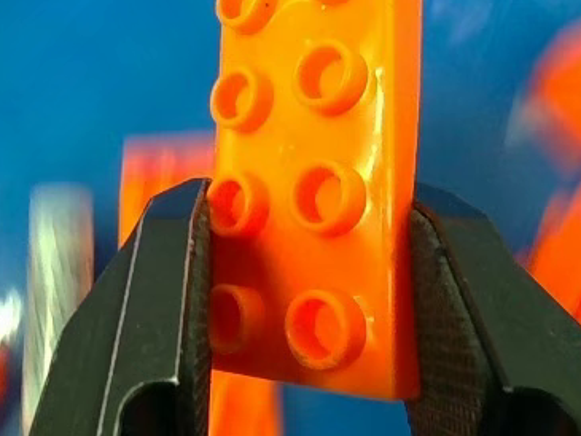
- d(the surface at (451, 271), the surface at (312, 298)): 1.8 centimeters
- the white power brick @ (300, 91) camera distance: not in the image
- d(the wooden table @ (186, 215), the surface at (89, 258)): not in frame
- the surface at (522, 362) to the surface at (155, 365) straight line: 3.6 centimeters
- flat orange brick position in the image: (319, 140)
